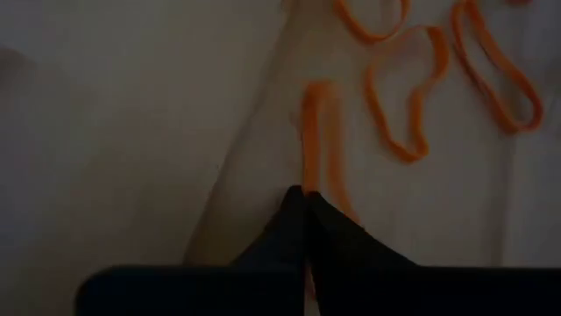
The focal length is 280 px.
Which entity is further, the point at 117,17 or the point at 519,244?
the point at 519,244

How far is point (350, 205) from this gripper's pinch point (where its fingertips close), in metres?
0.021

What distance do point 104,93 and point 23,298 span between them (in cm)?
6.8

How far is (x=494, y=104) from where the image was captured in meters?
0.152

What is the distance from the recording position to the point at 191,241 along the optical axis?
0.328 feet

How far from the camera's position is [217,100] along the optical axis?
0.109 m

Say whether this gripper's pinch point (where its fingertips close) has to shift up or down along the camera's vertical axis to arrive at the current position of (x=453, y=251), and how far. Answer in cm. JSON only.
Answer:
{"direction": "down", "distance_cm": 2.4}

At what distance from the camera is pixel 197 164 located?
4.09 inches

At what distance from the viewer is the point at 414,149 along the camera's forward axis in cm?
13.4

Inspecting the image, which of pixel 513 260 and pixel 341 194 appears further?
pixel 513 260

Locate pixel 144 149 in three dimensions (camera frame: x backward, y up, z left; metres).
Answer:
(-0.099, 0.004, 0.049)

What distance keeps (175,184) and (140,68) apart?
0.044 m

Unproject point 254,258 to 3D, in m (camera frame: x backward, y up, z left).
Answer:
(-0.061, -0.021, 0.006)

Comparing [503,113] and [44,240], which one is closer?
[44,240]

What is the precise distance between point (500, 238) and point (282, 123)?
12.6 centimetres

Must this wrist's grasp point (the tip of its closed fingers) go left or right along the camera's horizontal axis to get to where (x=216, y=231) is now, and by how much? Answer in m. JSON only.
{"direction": "left", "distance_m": 0.034}

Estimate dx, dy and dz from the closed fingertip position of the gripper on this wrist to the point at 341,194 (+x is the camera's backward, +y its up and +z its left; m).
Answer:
(-0.010, 0.005, -0.015)

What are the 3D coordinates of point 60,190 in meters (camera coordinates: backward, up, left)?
(-0.091, -0.009, 0.072)

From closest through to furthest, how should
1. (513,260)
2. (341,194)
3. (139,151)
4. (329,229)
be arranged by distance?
(329,229), (139,151), (341,194), (513,260)

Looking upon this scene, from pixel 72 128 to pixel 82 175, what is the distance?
0.016m

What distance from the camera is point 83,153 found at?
94 millimetres

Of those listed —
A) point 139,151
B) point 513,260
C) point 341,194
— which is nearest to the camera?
point 139,151

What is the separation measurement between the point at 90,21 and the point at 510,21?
8.39 inches

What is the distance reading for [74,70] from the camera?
0.096 m

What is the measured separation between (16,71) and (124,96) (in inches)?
1.26

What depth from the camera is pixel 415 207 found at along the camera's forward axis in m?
0.130

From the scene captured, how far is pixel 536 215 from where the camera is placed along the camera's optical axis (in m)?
0.151
